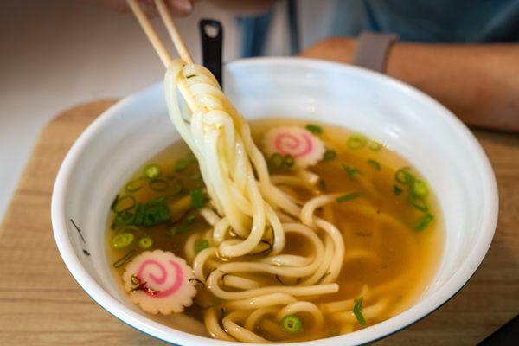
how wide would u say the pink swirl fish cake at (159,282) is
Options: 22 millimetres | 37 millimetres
37 millimetres
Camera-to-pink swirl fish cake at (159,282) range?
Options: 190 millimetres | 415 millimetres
415 millimetres
